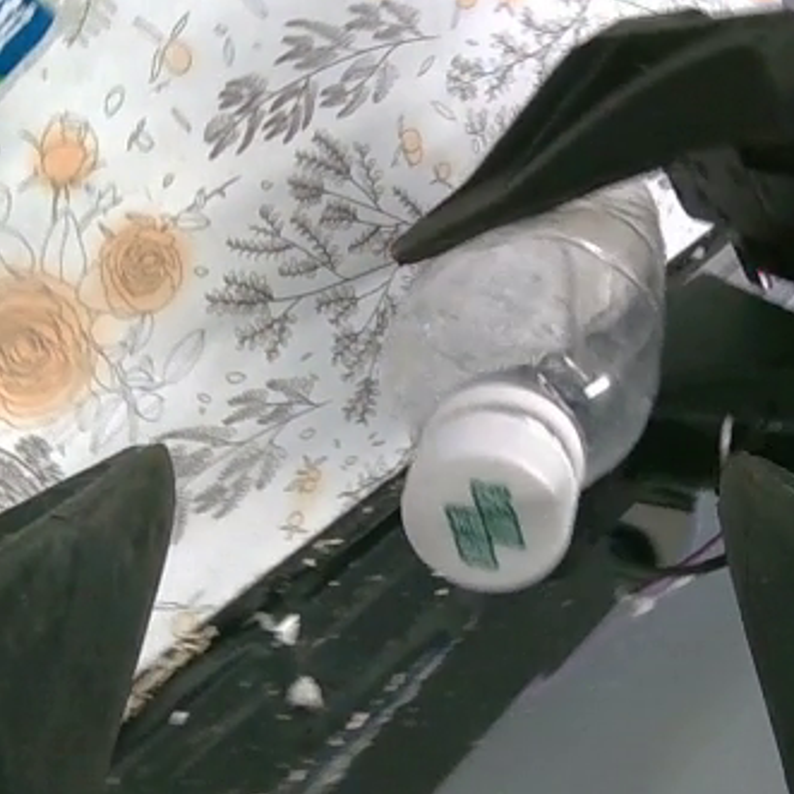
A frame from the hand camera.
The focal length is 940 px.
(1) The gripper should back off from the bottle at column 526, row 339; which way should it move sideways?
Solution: Left
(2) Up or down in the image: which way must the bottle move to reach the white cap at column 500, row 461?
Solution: Down
